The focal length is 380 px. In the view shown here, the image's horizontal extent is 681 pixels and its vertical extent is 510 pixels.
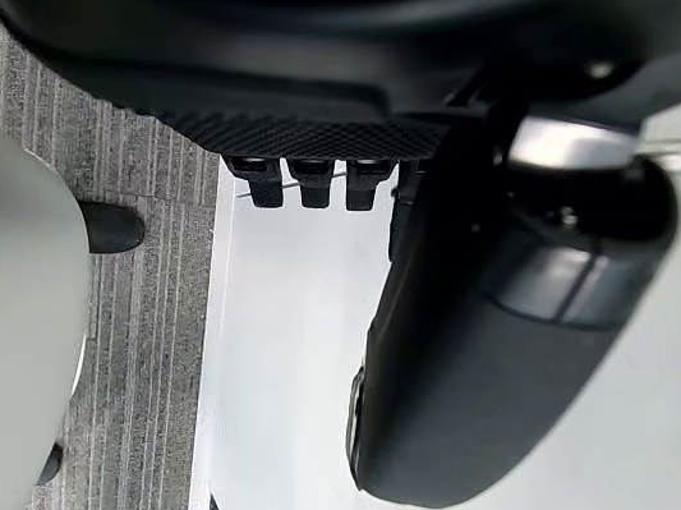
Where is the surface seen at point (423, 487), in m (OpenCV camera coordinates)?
(0.016, 0.044, 0.071)

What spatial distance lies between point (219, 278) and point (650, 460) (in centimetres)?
53.2

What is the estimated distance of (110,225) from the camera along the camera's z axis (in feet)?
1.660

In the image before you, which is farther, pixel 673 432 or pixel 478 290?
pixel 673 432

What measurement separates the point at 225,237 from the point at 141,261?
13.0cm

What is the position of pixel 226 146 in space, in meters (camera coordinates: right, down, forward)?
(-0.027, -0.026, 0.091)

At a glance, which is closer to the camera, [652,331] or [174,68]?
[174,68]

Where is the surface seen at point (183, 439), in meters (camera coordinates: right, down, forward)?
(-0.254, 0.297, 0.599)

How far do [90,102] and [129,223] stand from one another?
164 millimetres

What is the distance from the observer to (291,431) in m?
0.330

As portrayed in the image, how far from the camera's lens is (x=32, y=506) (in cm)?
49.4

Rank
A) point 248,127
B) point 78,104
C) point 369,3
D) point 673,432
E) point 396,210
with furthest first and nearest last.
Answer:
point 78,104 → point 396,210 → point 673,432 → point 248,127 → point 369,3

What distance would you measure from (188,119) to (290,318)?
0.290 metres

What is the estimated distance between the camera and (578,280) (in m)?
0.039

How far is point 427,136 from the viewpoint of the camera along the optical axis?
0.080m

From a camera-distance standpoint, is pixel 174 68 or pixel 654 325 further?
pixel 654 325

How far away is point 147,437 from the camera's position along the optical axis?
57.0 centimetres

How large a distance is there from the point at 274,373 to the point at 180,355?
288 mm

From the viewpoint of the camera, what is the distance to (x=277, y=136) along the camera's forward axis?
3.25 inches

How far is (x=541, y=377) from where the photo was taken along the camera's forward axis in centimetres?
4.8

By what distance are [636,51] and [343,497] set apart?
285mm

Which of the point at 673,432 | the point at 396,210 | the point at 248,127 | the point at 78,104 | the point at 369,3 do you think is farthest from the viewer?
the point at 78,104

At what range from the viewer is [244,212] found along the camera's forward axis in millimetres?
496
